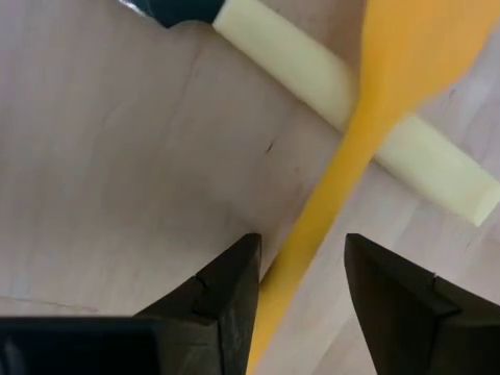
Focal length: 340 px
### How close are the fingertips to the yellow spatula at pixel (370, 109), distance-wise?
48 mm

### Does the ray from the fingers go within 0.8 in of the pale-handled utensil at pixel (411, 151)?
no

